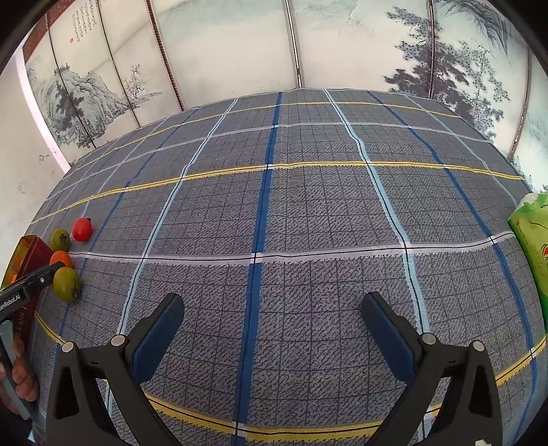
Which is closest to the camera between the surface at (285, 385) and the surface at (278, 175)? Answer in a sentence.
It looks like the surface at (285, 385) is nearer.
Which is closest to the camera between the surface at (195, 401) and the surface at (253, 150)? Answer in a sentence.
It looks like the surface at (195, 401) is nearer.
Which is closest to the camera between the surface at (315, 279) and the surface at (241, 113)? Answer in a sentence.
It looks like the surface at (315, 279) is nearer.
What's the depth of the surface at (346, 230) in this frame, in metres? No need to be exact. Answer in a sentence.
It's about 0.15 metres away.
How far does the surface at (278, 175) sit from the surface at (315, 279), in metres? No need to be exact. Tell me briefly.
approx 0.11 metres
Between the surface at (253, 150) and the surface at (346, 230), how far is it, in metres? No need to be exact. Tell me briefly.
Looks like 0.15 metres.
